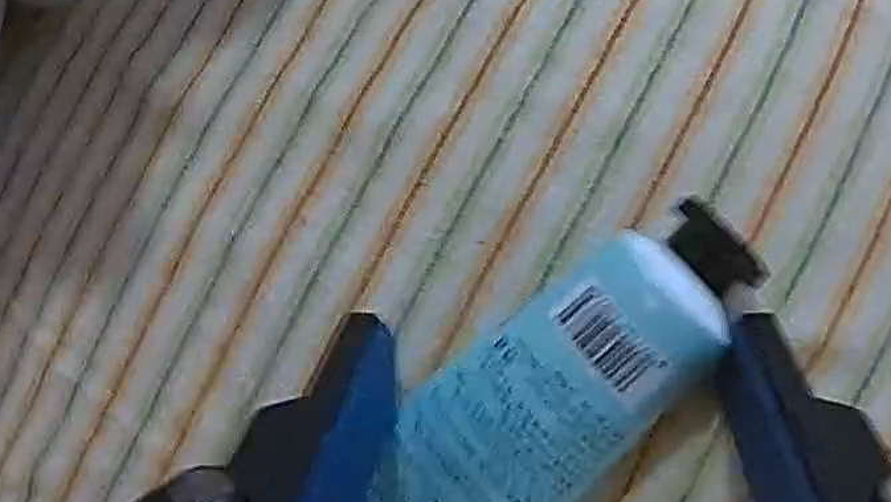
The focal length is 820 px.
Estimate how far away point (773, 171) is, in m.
0.12
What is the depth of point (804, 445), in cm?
8.6
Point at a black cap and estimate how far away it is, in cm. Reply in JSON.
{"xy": [724, 264], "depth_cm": 11.7}
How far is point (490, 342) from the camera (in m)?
0.11
